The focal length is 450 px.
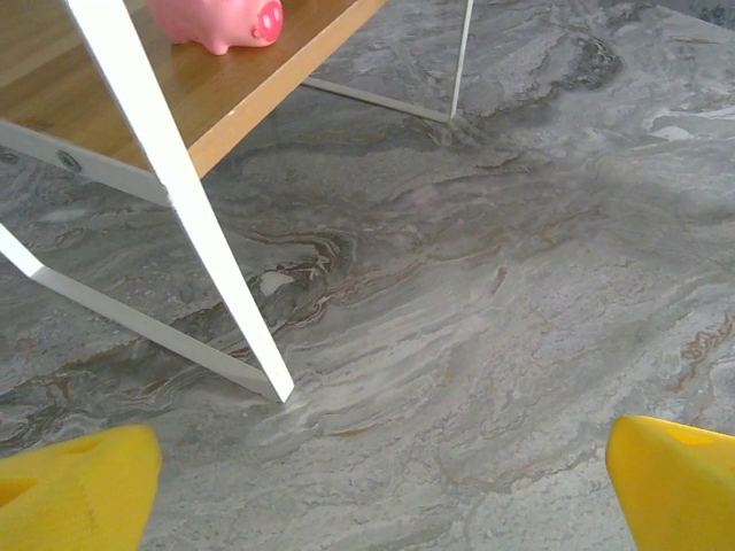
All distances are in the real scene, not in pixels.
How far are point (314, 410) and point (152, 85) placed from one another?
18.6 centimetres

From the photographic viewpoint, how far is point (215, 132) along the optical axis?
13.6 centimetres

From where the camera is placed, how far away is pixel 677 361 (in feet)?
0.858

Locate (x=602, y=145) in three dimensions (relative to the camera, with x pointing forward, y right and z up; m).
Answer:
(0.382, 0.196, 0.112)

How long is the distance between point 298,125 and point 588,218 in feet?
0.834

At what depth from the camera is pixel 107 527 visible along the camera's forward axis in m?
0.078

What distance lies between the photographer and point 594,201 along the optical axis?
341mm

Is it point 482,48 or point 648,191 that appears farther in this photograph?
point 482,48

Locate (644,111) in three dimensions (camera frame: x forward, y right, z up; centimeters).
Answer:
(40.9, 25.0, 15.1)

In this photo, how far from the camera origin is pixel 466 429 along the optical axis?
23.9 centimetres

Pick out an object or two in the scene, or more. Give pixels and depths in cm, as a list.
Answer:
- white shelf leg (185, 207): 13.0 cm

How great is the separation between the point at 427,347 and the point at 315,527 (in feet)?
0.371

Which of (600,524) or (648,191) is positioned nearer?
(600,524)

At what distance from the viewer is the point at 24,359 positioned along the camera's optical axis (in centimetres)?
26.6

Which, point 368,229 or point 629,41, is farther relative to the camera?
point 629,41

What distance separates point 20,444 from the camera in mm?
236

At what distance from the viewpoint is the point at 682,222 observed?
327 millimetres

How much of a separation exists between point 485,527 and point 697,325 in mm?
184
